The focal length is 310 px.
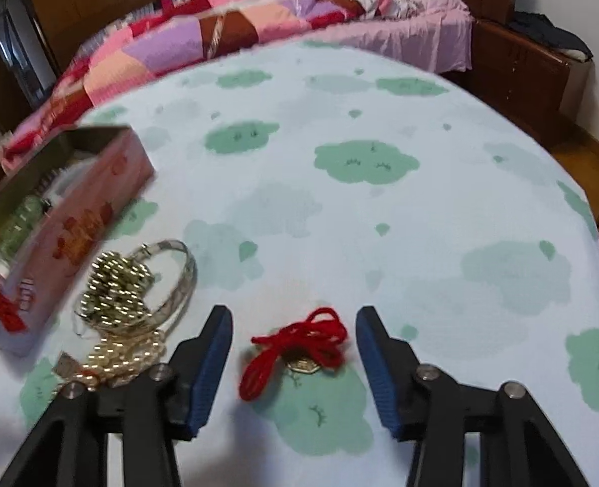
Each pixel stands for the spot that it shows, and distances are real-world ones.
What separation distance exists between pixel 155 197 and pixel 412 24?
1.226m

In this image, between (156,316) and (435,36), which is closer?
(156,316)

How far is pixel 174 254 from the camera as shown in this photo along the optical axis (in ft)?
0.582

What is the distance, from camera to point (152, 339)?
0.467 feet

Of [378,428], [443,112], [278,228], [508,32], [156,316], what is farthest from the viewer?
[508,32]

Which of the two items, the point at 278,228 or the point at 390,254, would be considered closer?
the point at 390,254

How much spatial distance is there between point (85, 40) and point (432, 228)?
3470 millimetres

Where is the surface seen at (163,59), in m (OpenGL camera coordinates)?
(-0.396, 0.538, -0.721)

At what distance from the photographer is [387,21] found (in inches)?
36.48

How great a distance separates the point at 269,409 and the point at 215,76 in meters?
0.360

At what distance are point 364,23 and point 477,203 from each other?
1090mm

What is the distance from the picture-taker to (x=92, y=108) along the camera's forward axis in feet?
2.225

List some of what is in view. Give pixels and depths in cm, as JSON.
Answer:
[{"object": "tin box", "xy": [88, 204], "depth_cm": 18.1}, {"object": "gold pendant", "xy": [299, 345], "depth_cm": 12.7}]

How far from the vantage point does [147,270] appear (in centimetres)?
17.1

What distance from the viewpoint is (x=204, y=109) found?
282 millimetres

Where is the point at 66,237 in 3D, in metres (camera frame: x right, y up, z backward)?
(-0.160, 0.003, -0.167)

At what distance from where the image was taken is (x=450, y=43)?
101.9 centimetres

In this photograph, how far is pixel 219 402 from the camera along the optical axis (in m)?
0.120
